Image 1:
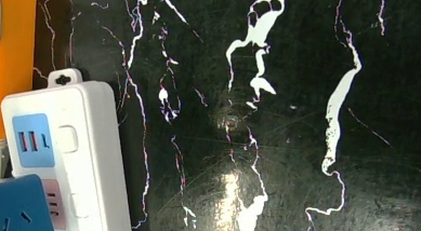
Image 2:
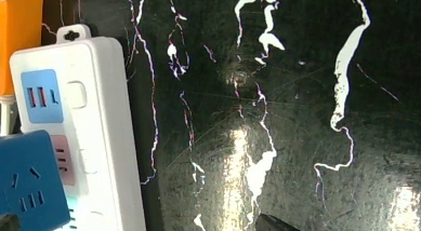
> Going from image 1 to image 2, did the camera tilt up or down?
down
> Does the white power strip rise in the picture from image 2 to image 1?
no
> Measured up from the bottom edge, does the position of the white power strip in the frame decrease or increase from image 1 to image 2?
increase
